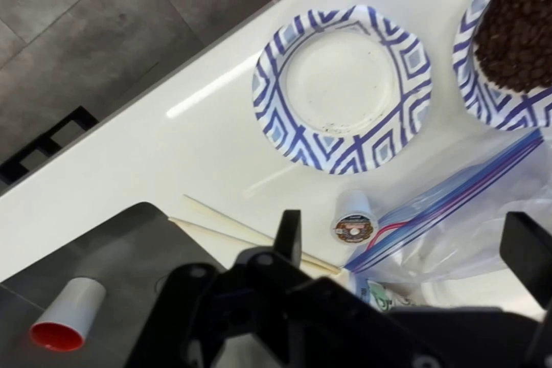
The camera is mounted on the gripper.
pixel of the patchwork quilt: No patchwork quilt in this image
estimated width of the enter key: Not in view
